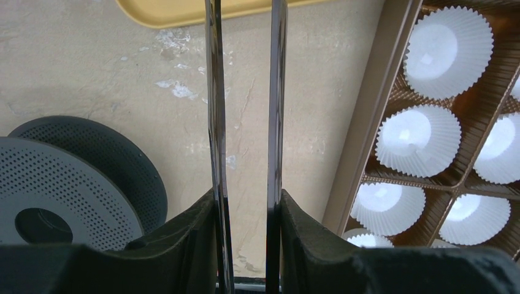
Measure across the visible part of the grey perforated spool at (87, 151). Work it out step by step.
Actual span ≈ 16.4 cm
Edge pixels: (41, 118), (166, 207)
Span in the image = sqrt((166 - 41)^2 + (207 - 118)^2) = 153 px
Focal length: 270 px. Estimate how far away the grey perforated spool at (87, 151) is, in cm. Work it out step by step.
Distance = focal length * actual span / span in the image = 270 * 16.4 / 153 = 28.9 cm
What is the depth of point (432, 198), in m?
0.270
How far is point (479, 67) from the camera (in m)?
0.223
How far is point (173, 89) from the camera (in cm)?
26.6
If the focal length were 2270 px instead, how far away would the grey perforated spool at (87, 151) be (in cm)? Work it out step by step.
Distance = focal length * actual span / span in the image = 2270 * 16.4 / 153 = 243.3 cm
